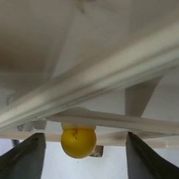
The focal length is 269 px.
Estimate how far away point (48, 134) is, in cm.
15.8
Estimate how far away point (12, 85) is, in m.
0.09
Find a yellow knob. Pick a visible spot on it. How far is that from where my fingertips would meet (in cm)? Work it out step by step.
Where the fingertips would meet: pixel (85, 140), depth ≈ 14.9 cm
Yellow knob: pixel (79, 142), depth ≈ 14.0 cm
Forward = object depth − fingertip depth = 14.0 − 14.9 = -0.9 cm
Right of the fingertips ≈ -0.3 cm
Down from the fingertips ≈ 0.0 cm
Straight-line distance = √(forward² + right² + down²) = √((-0.9)² + (-0.3)² + 0.0²) = 0.9 cm
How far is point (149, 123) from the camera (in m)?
0.14
